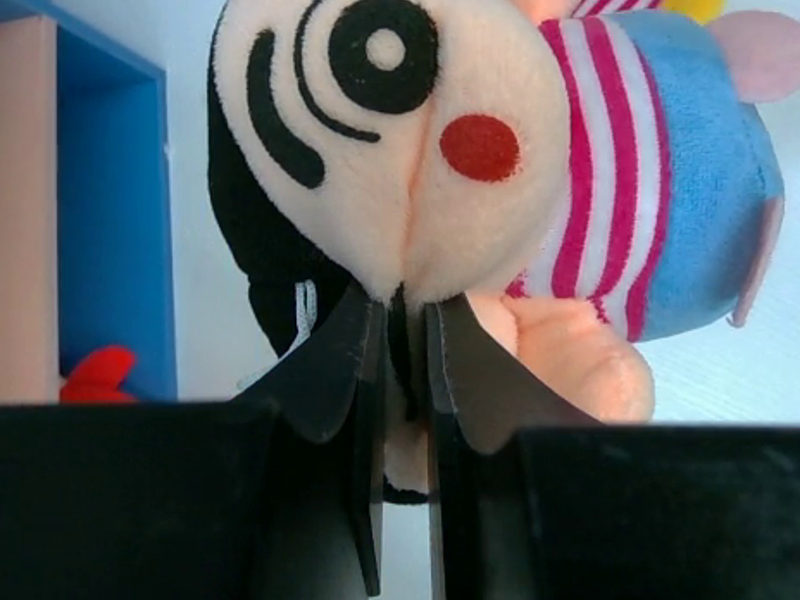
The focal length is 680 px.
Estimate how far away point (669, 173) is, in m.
0.152
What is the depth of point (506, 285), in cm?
13.6
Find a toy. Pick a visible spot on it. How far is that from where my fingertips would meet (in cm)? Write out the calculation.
Where the fingertips would meet: pixel (406, 288), depth ≈ 14.9 cm
Toy: pixel (437, 138), depth ≈ 11.6 cm
Forward = object depth - fingertip depth = 11.6 - 14.9 = -3.3 cm
Right of the fingertips ≈ 0.5 cm
Down from the fingertips ≈ -3.0 cm
Total distance = sqrt(forward^2 + right^2 + down^2) = sqrt((-3.3)^2 + 0.5^2 + (-3.0)^2) = 4.5 cm
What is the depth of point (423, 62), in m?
0.117
